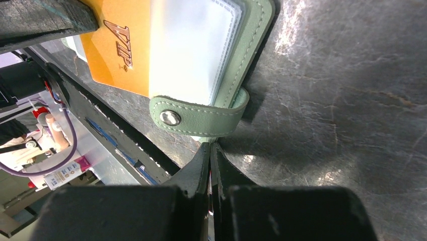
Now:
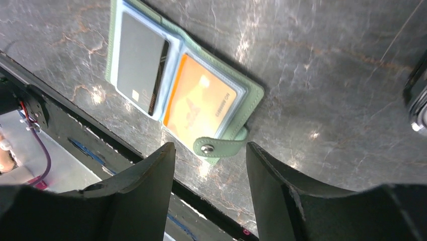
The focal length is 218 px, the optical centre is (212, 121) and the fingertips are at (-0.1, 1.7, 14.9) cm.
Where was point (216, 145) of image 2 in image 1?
[183, 113]
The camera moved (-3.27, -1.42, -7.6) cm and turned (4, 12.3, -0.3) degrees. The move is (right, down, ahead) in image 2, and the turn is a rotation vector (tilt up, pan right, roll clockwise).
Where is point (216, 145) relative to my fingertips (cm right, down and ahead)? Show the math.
Match in image 1: (183, 113)
Lens distortion: small
Corrected for the turn = (183, 113) rotated by (-4, -12.3, 0.3) degrees = (133, 128)
Disparity in x = 133 - 216 = -83 px
Pixels from centre = 133 - 212 = -79 px
Depth = (focal length * move right - pixels from centre * move ahead) / disparity = (218 * (-3.27) - (-79) * (-7.6)) / (-83) = (-712.86 - 600.4) / (-83) = -1313.26 / (-83) = 15.8 cm
Right of the camera = (x - centre x) * depth / focal length = (216 - 212) * 15.8 / 218 = 0.3 cm
Down from the camera = (y - centre y) * depth / focal length = (145 - 121) * 15.8 / 218 = 1.7 cm
Offset = (right, down, depth) - fingertips = (0.3, 1.7, 15.8) - (-0.1, 1.7, 14.9) = (0.4, 0.0, 0.9) cm
Is that point where the fingertips would close? maybe
